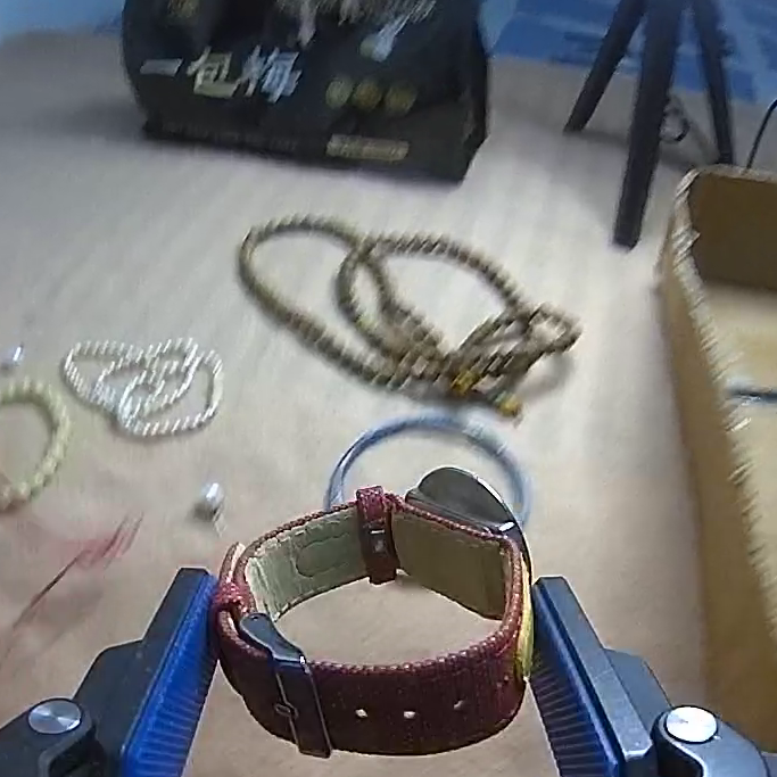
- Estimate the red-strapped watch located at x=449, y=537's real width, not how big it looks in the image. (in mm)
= 50
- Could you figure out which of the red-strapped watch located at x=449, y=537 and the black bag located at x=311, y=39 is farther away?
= black bag
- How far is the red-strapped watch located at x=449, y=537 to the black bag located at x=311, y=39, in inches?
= 13.9
